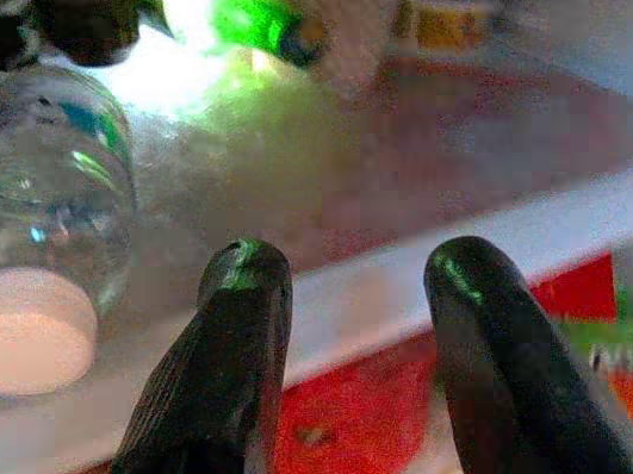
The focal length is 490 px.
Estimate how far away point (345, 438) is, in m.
0.258
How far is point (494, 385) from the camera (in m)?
0.066
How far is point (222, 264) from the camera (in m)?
0.091
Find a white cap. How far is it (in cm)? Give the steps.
Pixel: (24, 336)
Endpoints: (23, 268), (23, 394)
Size in pixels = 394 − 268 = 126 px
Real size ≈ 3.0 cm
Distance = focal length × real size / size in pixels = 490 × 3.0 / 126 = 11.7 cm
